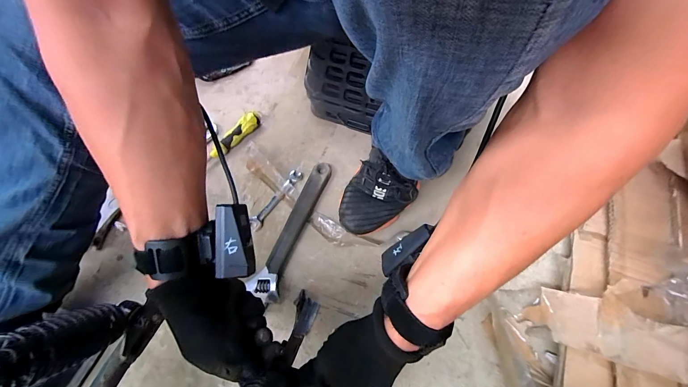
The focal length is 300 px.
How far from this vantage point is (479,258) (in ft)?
0.68

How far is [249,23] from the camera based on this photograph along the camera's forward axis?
0.35 m

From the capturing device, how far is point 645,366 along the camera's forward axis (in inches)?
13.98

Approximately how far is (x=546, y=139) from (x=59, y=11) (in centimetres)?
31.2

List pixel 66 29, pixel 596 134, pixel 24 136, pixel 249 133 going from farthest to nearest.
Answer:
pixel 249 133 → pixel 24 136 → pixel 66 29 → pixel 596 134

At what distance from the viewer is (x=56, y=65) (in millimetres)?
199

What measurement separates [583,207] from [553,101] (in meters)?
0.07

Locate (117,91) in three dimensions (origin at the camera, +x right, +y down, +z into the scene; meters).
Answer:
(-0.160, -0.072, 0.209)

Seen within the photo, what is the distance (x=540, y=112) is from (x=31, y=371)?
1.390 feet

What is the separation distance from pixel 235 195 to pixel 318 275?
0.23m

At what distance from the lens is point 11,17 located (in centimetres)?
28.4

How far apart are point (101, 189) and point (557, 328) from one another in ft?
2.08

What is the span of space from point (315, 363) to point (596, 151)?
28.0cm

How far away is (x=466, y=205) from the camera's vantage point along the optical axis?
222 mm

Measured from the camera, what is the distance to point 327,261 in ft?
1.57

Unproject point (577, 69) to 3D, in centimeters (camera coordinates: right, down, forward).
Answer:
(12.9, -6.8, 16.4)

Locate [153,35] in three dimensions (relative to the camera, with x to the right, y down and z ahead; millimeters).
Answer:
(-140, -116, 218)

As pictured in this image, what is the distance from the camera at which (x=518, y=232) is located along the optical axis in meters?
0.19

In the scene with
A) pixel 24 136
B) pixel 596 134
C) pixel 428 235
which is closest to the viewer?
pixel 596 134

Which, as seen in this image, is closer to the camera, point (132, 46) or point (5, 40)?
point (132, 46)

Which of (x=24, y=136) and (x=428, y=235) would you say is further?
(x=24, y=136)

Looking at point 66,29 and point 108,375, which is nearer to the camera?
point 66,29

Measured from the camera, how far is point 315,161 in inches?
22.16
